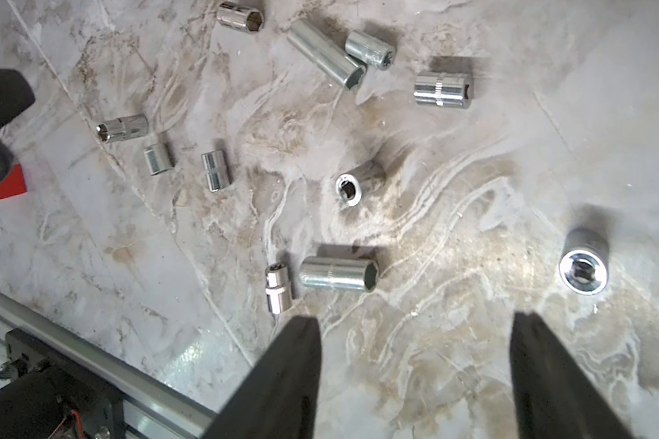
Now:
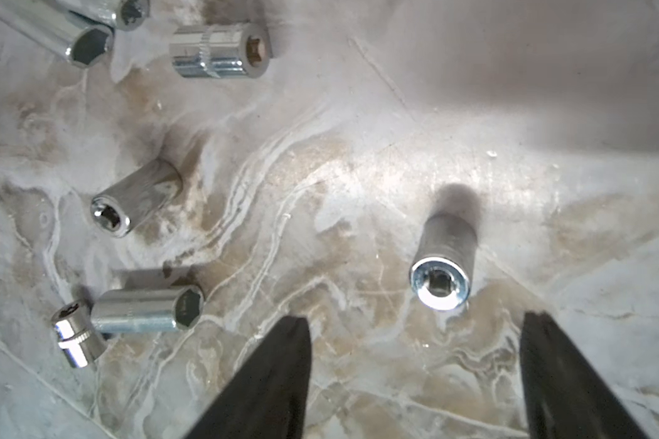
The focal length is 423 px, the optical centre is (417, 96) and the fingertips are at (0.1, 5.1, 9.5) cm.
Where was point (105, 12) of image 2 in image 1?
[376, 58]
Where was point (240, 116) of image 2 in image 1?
[440, 136]
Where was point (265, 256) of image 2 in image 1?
[435, 246]
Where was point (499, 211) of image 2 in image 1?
[630, 231]
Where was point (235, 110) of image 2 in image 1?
[437, 132]
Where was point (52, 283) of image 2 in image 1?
[264, 246]
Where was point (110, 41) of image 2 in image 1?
[362, 77]
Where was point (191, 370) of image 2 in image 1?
[351, 336]
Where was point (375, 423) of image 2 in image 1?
[498, 411]
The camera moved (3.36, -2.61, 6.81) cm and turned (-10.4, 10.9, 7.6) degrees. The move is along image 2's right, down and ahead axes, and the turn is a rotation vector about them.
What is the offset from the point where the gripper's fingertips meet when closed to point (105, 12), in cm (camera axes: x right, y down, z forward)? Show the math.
Same point in image 1: (376, 58)
Lens distortion: small
Corrected for the turn = (376, 58) rotated by (10.4, -10.9, -7.6) degrees = (279, -13)
Disparity in x = 279 − 105 = 174 px
Pixels from centre = 279 − 417 = -138 px
Depth = (focal length × move right − pixels from centre × move ahead) ÷ disparity = (423 × 3.36 − (-138) × 6.81) ÷ 174 = (1421.28 − (-939.78)) ÷ 174 = 2361.06 ÷ 174 = 13.6 cm
Right of the camera ≈ -10.1 cm
Down from the camera ≈ -2.5 cm
Offset = (right, down, depth) − fingertips = (-10.1, -2.5, 13.6) − (0.1, 5.1, 9.5) = (-10.2, -7.6, 4.1) cm
Between the fingers? no
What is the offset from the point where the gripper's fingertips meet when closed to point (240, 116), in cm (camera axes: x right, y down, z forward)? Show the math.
Same point in image 1: (440, 136)
Lens distortion: small
Corrected for the turn = (440, 136) rotated by (10.4, -10.9, -7.6) degrees = (359, 61)
Disparity in x = 359 − 240 = 119 px
Pixels from centre = 359 − 417 = -58 px
Depth = (focal length × move right − pixels from centre × move ahead) ÷ disparity = (423 × 3.36 − (-58) × 6.81) ÷ 119 = (1421.28 − (-394.98)) ÷ 119 = 1816.26 ÷ 119 = 15.3 cm
Right of the camera = (x − centre x) × depth ÷ focal length = (240 − 417) × 15.3 ÷ 423 = -6.4 cm
Down from the camera = (y − centre y) × depth ÷ focal length = (116 − 96) × 15.3 ÷ 423 = 0.7 cm
Offset = (right, down, depth) − fingertips = (-6.4, 0.7, 15.3) − (0.1, 5.1, 9.5) = (-6.5, -4.4, 5.8) cm
Between the fingers? no
